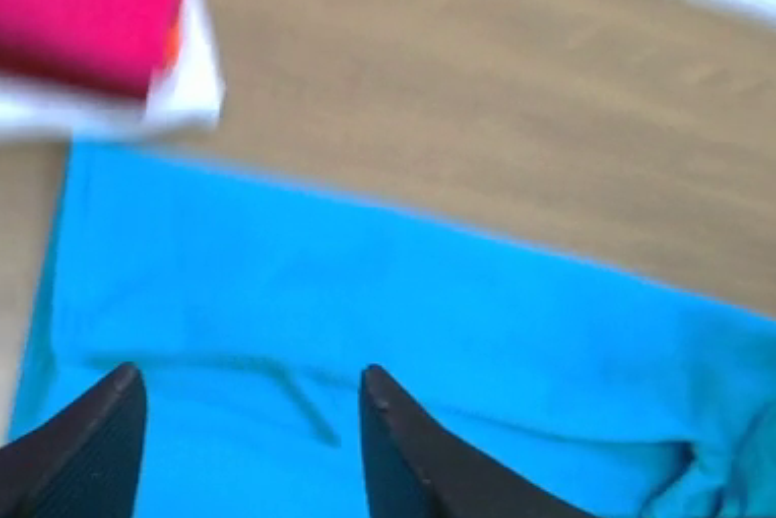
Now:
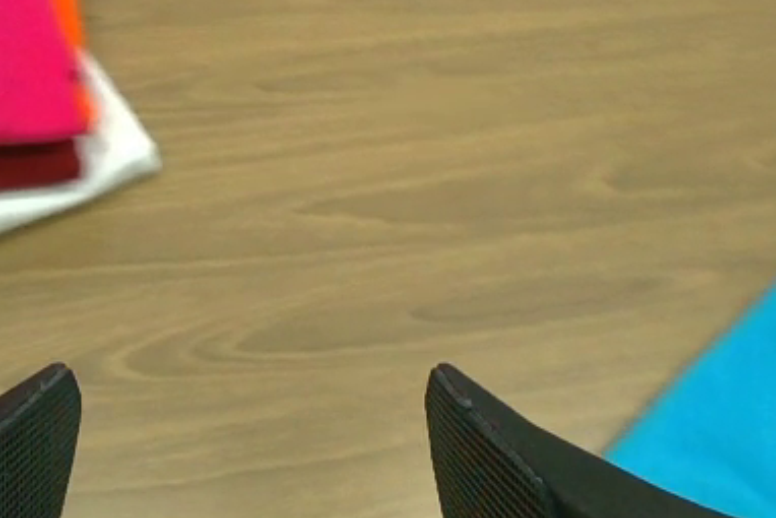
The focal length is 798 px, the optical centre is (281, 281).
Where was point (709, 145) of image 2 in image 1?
[738, 301]
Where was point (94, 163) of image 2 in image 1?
[156, 100]
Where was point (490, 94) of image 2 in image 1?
[561, 170]
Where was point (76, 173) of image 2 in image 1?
[136, 108]
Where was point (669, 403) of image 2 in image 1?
out of view
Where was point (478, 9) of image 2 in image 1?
[585, 72]
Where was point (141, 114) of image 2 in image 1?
[222, 60]
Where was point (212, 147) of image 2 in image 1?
[275, 122]
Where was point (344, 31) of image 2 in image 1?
[448, 44]
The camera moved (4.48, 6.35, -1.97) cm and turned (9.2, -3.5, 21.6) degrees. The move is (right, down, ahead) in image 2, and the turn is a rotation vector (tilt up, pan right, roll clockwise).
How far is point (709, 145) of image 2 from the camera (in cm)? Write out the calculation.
Match in image 1: (738, 301)
Lens distortion: small
Without the rotation = (738, 301) rotated by (-9.2, 3.5, -21.6) degrees = (802, 244)
Parallax in y = 244 - 145 = 99 px
Pixels from centre = 244 - 281 = -37 px
Depth = (focal length * move down - pixels from centre * move ahead) / parallax = (798 * 6.35 - (-37) * (-1.97)) / 99 = (5067.3 - 72.89) / 99 = 4994.41 / 99 = 50.4 cm
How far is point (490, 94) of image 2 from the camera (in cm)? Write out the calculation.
Match in image 1: (561, 170)
Lens distortion: small
Without the rotation = (561, 170) rotated by (-9.2, 3.5, -21.6) degrees = (572, 191)
Parallax in y = 191 - 94 = 97 px
Pixels from centre = 191 - 281 = -90 px
Depth = (focal length * move down - pixels from centre * move ahead) / parallax = (798 * 6.35 - (-90) * (-1.97)) / 97 = (5067.3 - 177.3) / 97 = 4890 / 97 = 50.4 cm
